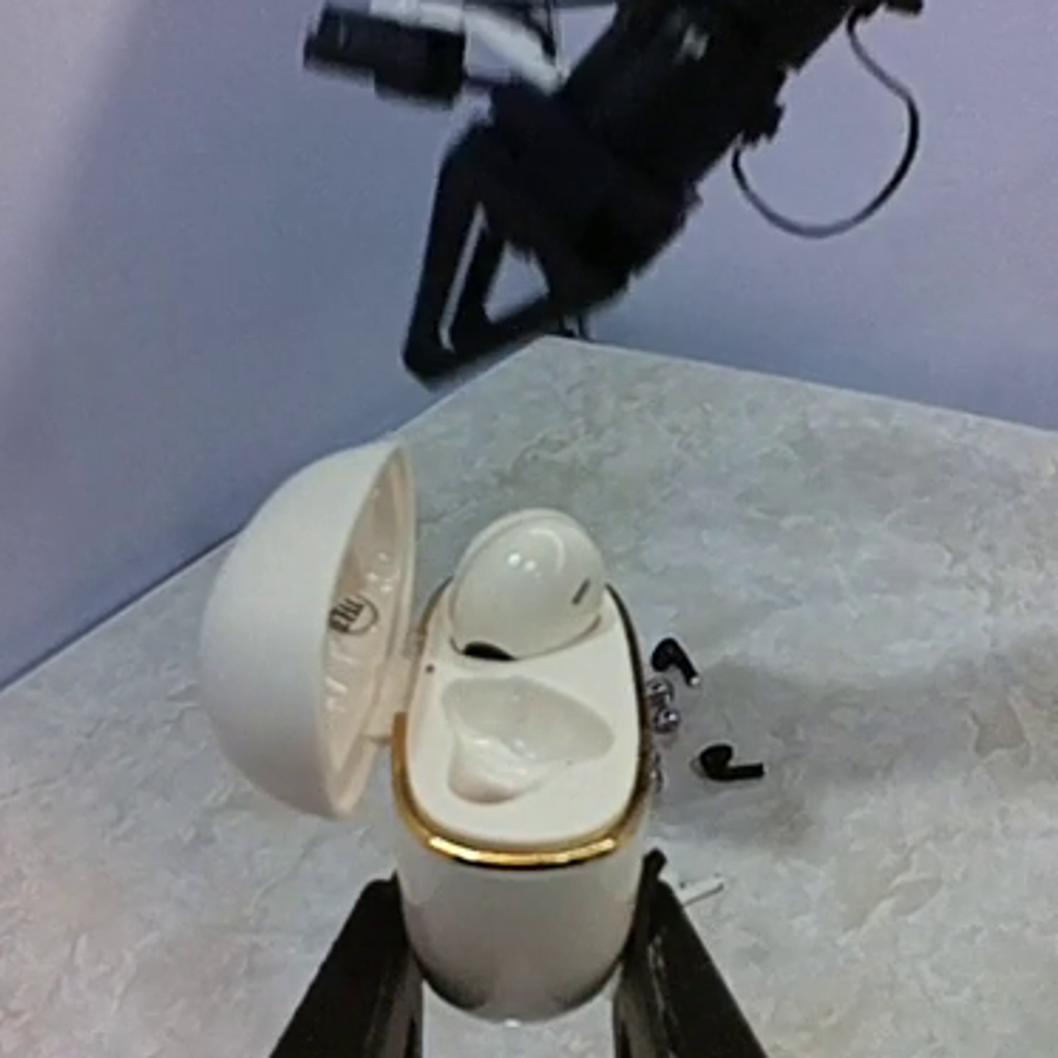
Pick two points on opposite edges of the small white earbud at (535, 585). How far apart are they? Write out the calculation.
Actual span ≈ 1.6 cm
Edge pixels: (452, 585), (605, 585)
Apparent span = 605 − 452 = 153 px
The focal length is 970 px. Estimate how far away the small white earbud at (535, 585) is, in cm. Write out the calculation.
Depth = focal length × actual span / apparent span = 970 × 1.6 / 153 = 10.1 cm
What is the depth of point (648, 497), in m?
0.66
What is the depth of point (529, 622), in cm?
9.4
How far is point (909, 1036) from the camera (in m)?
0.29
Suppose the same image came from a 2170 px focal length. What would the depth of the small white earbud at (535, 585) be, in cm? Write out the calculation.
Depth = focal length × actual span / apparent span = 2170 × 1.6 / 153 = 22.7 cm
